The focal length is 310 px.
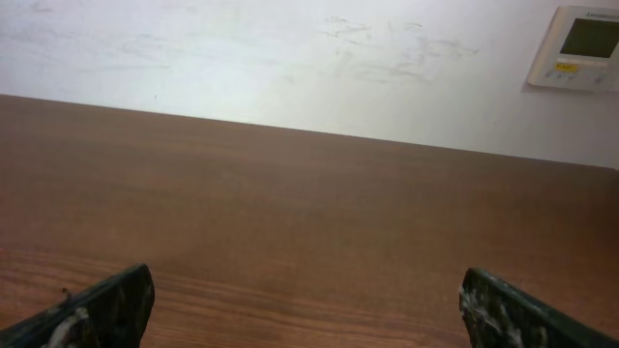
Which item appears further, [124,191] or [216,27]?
[216,27]

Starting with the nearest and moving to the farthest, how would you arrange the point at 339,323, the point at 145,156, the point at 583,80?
the point at 339,323 < the point at 145,156 < the point at 583,80

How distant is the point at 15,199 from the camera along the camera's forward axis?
36.9 centimetres

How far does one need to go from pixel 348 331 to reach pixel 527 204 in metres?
0.37

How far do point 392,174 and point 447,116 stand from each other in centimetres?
18.6

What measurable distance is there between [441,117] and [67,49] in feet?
2.36

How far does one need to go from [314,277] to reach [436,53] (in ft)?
1.45

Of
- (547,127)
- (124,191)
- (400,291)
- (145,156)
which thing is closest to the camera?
(400,291)

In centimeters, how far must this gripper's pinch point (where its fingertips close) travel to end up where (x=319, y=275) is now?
23.1

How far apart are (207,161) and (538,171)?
0.59 m

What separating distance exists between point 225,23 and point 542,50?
536 millimetres

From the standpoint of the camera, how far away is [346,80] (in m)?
0.57

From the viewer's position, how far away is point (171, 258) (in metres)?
0.32

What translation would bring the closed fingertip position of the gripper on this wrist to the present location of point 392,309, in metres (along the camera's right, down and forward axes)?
(0.079, 0.092, 0.194)

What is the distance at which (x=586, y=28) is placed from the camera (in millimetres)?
494

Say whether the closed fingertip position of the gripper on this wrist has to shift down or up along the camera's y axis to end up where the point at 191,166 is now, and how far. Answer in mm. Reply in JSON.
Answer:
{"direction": "up", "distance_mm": 44}

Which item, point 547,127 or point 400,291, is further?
point 547,127

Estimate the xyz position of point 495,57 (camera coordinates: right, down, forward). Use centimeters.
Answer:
(32.4, -19.8, 53.5)

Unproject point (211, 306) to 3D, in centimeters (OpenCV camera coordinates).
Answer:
(-8.4, 11.7, 27.3)

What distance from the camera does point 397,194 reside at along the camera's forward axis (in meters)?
0.46

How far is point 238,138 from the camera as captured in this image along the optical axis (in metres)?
0.57

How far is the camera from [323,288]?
0.30m

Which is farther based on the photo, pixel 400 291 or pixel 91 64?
pixel 91 64

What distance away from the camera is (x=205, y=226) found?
0.36m

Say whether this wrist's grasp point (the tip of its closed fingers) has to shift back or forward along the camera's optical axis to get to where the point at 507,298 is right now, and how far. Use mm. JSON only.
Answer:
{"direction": "back", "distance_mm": 21}

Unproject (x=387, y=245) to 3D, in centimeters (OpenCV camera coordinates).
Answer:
(9.3, 8.4, 36.4)

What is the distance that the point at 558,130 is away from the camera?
0.59 m
